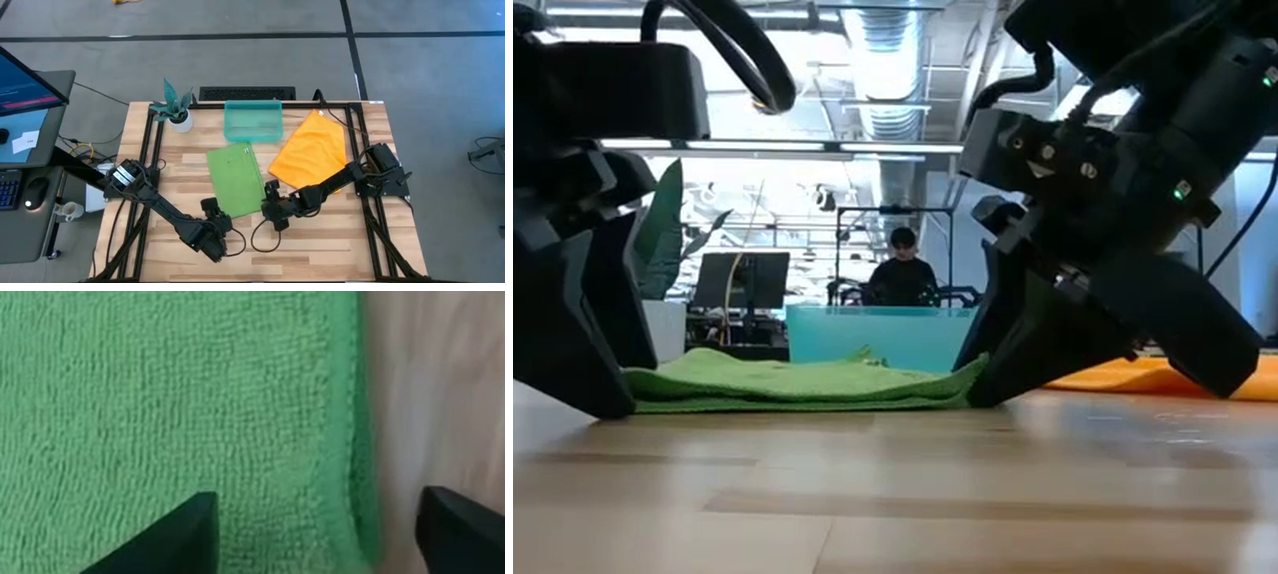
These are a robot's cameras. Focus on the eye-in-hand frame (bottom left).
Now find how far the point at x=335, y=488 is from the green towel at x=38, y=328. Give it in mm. ~83 mm.
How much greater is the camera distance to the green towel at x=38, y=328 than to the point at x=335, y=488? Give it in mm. ~33 mm.
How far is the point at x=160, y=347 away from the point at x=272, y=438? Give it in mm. ~34 mm.
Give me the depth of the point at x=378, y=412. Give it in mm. ~102 mm.
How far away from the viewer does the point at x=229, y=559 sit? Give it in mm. ~111 mm.
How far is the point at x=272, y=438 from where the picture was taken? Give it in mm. ~111 mm.
